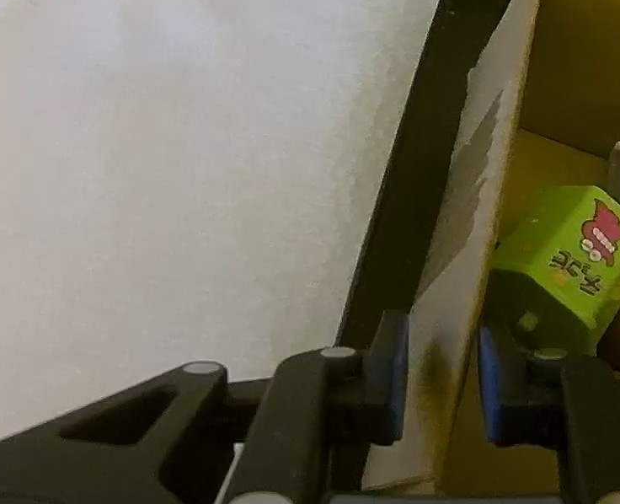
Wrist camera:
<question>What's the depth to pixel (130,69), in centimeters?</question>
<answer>Around 30.5 cm.</answer>
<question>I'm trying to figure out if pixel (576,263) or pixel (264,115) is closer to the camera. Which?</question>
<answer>It's pixel (576,263).</answer>
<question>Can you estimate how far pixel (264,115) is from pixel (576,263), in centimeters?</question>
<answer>Close to 16.2 cm.</answer>
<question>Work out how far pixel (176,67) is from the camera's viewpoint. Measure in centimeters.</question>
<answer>Pixel (176,67) sits about 30.8 cm away.</answer>
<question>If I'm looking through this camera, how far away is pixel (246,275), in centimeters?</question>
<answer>Maybe 25.5 cm.</answer>
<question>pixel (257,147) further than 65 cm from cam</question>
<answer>No.</answer>
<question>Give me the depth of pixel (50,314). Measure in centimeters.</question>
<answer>It's about 24.2 cm away.</answer>
